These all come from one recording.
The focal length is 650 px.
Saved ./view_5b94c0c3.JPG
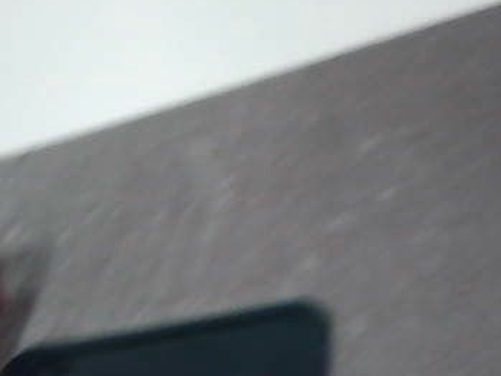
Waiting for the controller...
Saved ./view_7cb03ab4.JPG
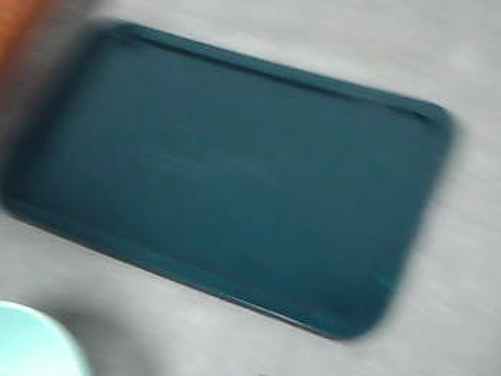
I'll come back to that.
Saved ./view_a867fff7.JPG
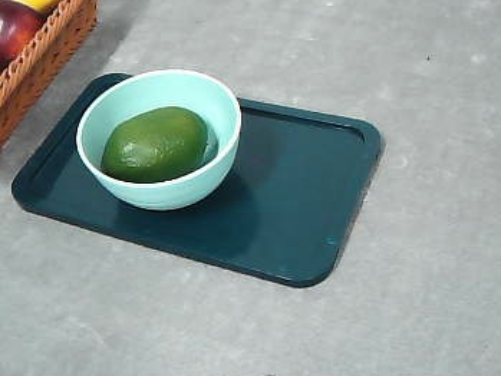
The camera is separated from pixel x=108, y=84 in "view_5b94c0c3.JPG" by 816 mm.
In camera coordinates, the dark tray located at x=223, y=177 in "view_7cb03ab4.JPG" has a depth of 410 mm.
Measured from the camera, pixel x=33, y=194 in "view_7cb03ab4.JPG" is 422 mm away.
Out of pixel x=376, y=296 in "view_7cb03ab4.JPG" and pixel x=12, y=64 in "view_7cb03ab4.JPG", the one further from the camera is pixel x=12, y=64 in "view_7cb03ab4.JPG".
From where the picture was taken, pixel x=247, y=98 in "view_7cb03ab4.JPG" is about 438 mm away.
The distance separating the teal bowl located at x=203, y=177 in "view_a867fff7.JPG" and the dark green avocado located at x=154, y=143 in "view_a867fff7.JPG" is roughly 46 mm.
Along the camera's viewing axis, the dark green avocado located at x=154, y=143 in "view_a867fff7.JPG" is 466 mm out.
